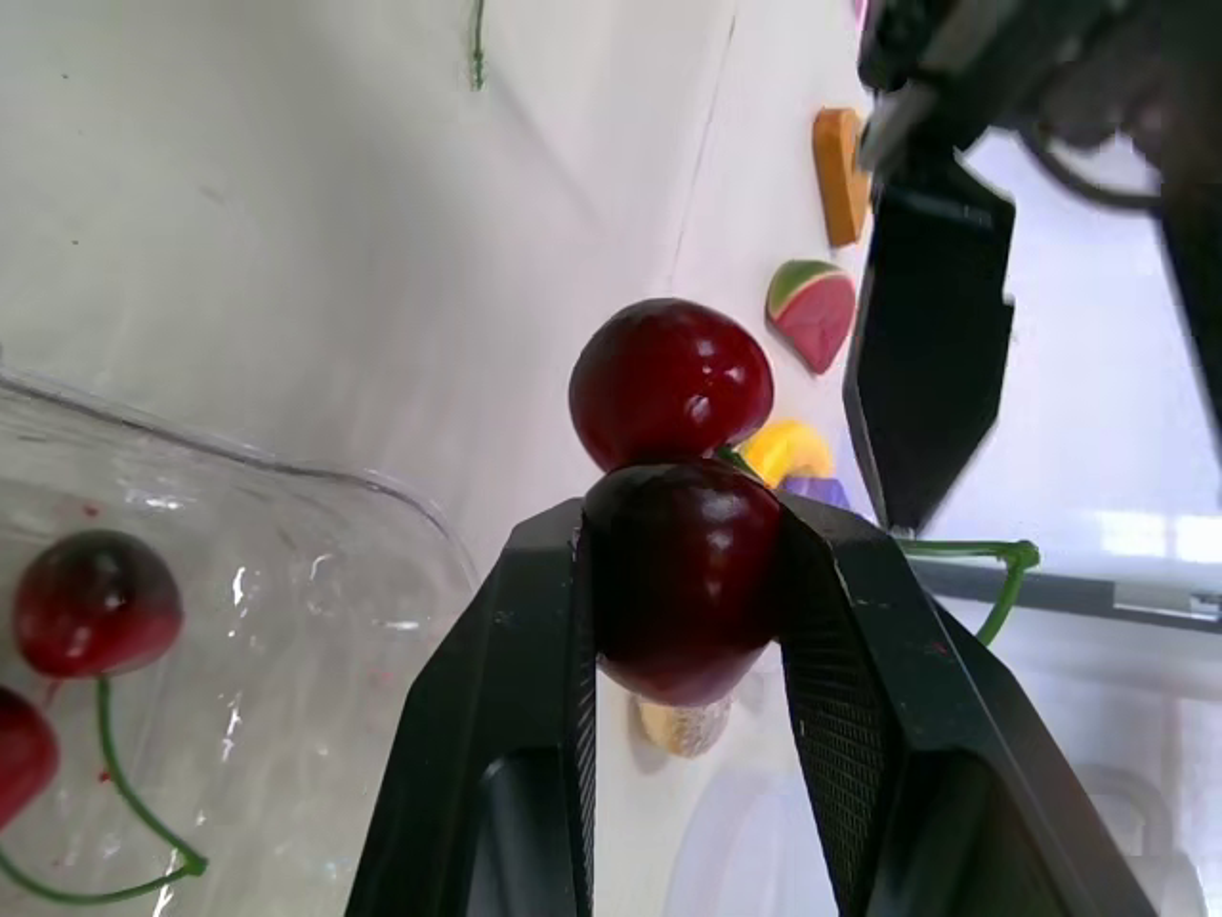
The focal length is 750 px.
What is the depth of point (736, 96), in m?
0.456
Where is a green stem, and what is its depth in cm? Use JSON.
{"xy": [193, 860], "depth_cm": 17.9}
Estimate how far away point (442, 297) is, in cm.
25.1
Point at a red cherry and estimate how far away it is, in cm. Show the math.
Location: (673, 383)
Endpoints: (569, 392), (768, 367)
Span in the image = √((768 - 569)² + (392 - 367)²) = 201 px
Actual span ≈ 2.8 cm
Distance from the camera = focal length · actual span / span in the image = 750 · 2.8 / 201 = 10.4 cm
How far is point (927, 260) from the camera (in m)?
0.142
